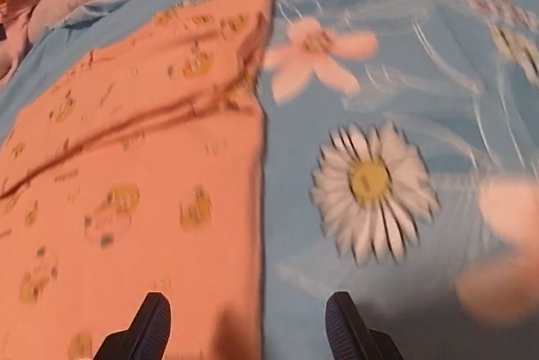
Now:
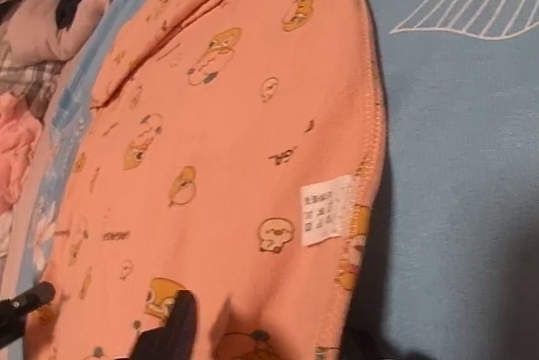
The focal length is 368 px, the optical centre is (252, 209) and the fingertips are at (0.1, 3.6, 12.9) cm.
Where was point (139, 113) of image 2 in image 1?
[34, 237]
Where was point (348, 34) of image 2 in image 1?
[238, 273]
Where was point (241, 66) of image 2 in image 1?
[135, 246]
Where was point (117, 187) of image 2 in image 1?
[13, 313]
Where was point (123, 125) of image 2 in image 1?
[18, 239]
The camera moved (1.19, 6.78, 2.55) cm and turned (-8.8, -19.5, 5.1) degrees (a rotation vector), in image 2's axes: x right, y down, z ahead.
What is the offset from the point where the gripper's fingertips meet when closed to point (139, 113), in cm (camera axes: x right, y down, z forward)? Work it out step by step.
Match in image 1: (34, 237)
Lens distortion: too large to triangulate
Depth ≈ 27.5 cm
Right of the camera ≈ -9.0 cm
Down from the camera ≈ -7.7 cm
Offset = (right, down, depth) - fingertips = (-9.0, -7.7, 27.5) - (0.1, 3.6, 12.9) = (-9.1, -11.3, 14.6) cm
Between the fingers? no
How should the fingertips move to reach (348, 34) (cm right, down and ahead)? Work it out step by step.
Match in image 1: (238, 273)
Lens distortion: too large to triangulate
Depth ≈ 12.9 cm
Right of the camera ≈ 3.8 cm
Down from the camera ≈ -6.9 cm
Offset = (right, down, depth) - fingertips = (3.8, -6.9, 12.9) - (0.1, 3.6, 12.9) = (3.7, -10.5, 0.0) cm
Between the fingers? no
